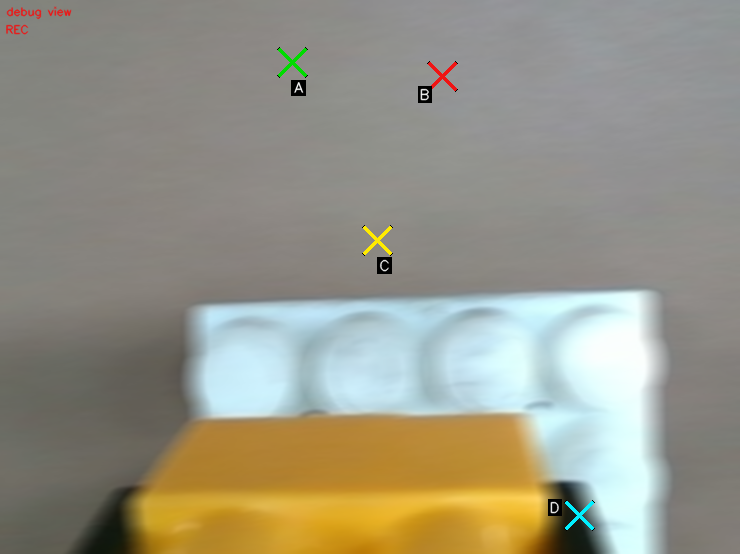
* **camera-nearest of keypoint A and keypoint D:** keypoint D
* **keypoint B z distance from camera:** 256 mm
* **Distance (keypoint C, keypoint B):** 51 mm
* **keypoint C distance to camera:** 263 mm
